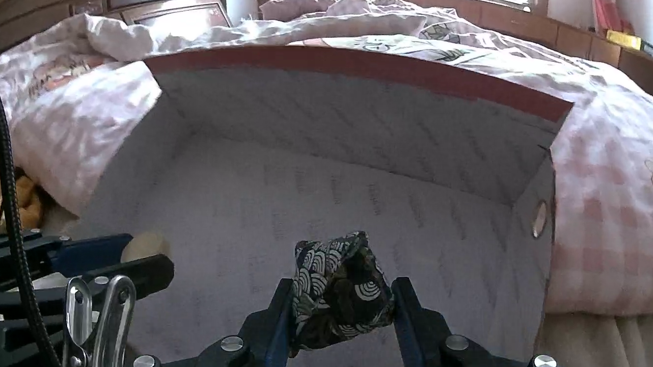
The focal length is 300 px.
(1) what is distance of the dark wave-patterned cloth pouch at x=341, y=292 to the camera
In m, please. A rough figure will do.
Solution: 0.10 m
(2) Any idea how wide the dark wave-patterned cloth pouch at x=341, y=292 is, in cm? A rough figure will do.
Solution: 3 cm
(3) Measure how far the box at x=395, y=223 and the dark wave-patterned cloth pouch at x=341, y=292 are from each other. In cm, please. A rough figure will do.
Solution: 9 cm
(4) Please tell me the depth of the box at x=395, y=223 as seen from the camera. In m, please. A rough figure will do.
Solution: 0.18 m
